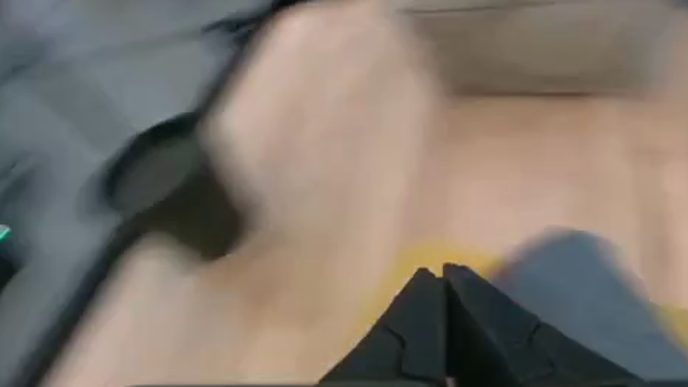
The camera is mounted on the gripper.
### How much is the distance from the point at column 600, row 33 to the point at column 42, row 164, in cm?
Approx. 316.5 cm

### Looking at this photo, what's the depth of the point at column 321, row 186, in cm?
Approx. 47.9 cm

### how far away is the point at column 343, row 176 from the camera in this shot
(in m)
Approx. 0.475 m

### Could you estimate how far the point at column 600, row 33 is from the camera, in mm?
Approx. 352 mm

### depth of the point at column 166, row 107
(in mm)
Approx. 2732 mm

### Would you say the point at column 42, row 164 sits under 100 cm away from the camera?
No

